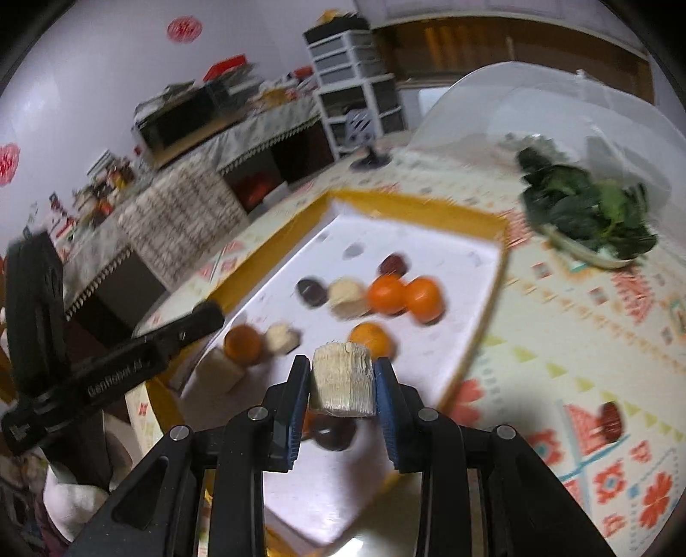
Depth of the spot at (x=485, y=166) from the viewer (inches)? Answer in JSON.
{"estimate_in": 13.7}

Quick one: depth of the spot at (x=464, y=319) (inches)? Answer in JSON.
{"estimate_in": 7.6}

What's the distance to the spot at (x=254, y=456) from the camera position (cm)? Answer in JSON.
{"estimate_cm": 6.1}

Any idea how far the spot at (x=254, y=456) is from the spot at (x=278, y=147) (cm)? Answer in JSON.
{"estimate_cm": 197.7}

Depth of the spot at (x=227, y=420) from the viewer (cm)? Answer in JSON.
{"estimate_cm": 19.2}

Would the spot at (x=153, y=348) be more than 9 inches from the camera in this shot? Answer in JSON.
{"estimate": false}

